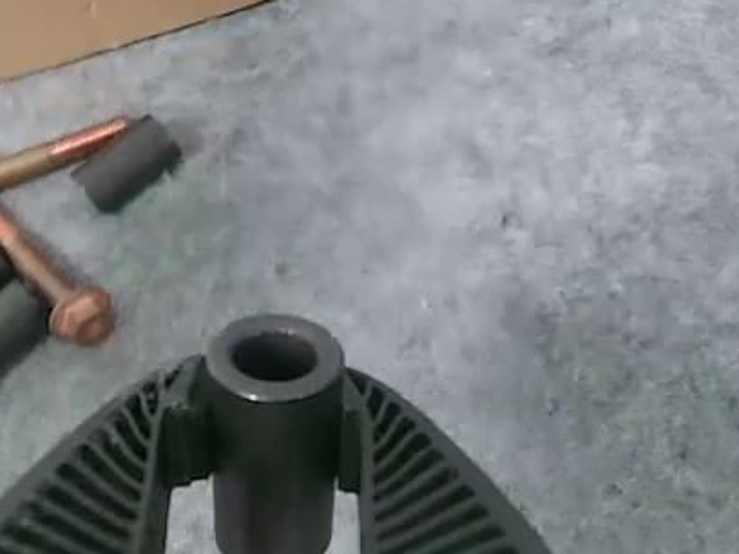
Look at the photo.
[request] Does the point at <609, 529> appear deeper in the image than the sleeve at <272, 477>?
[reply] yes
[request] Does the point at <307, 2> appear deeper in the image than the point at <687, 417>?
[reply] yes
[request] Does the point at <428, 511> appear deeper in the image than the point at <730, 366>?
[reply] no
[request] I want to know how far the point at <207, 227> is from the camera.
[reply] 26.7 cm
[request] Q: distance between the point at <428, 511> and the sleeve at <272, 477>?
[reply] 2.4 cm
[request] Depth reading at the point at <696, 49>?
[reply] 27.0 cm
[request] What is the distance between the point at <609, 529> and the point at <687, 417>, measured point to point?
[reply] 3.7 cm
